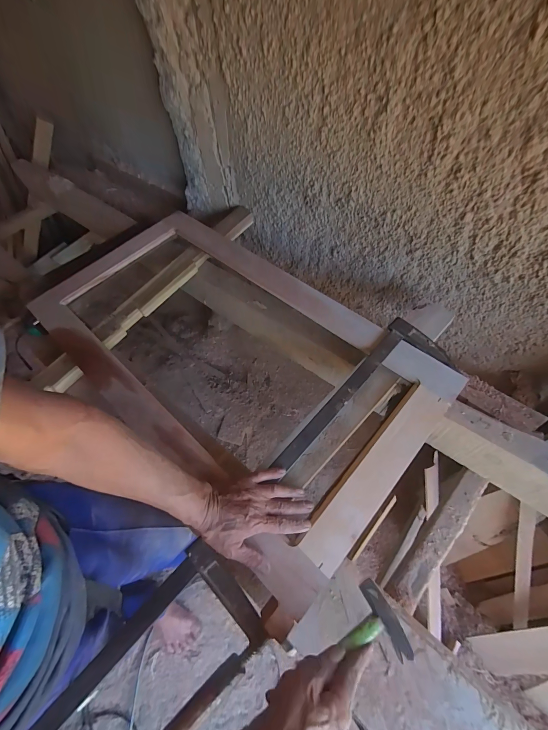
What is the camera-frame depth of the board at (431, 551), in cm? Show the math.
Edge pixels: (475, 473), (397, 602)
Physical size across the view ~ 29.6 cm
Size in pixels = sqrt((475 - 397)**2 + (602 - 473)**2) = 151 px
Focal length ~ 300 px
Distance = focal length * physical size / size in pixels = 300 * 29.6 / 151 = 58.8 cm
